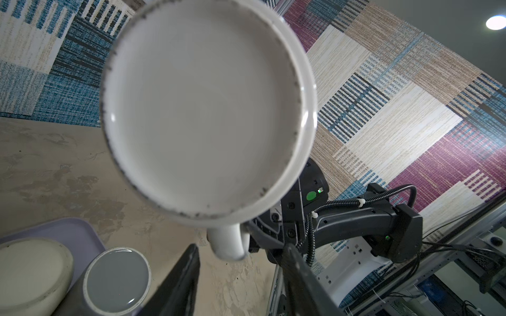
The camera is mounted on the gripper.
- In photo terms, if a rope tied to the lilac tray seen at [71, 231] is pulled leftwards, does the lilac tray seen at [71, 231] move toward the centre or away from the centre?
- Away from the centre
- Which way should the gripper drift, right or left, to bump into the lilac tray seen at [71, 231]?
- Left
